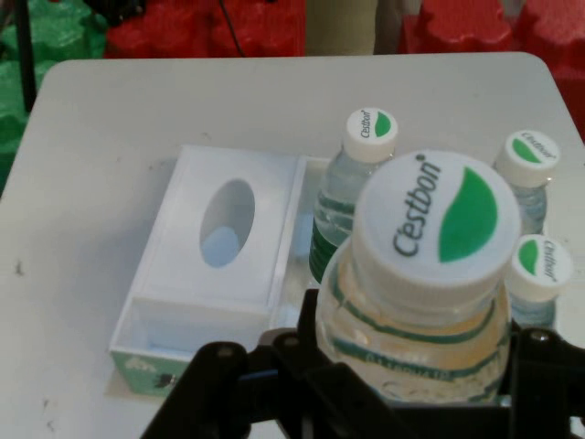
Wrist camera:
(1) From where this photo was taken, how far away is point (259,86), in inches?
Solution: around 25.1 in
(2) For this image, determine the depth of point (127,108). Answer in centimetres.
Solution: around 61.7 cm
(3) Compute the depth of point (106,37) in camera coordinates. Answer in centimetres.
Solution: around 78.7 cm
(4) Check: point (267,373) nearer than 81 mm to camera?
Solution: no
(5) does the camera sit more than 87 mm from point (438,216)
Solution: yes
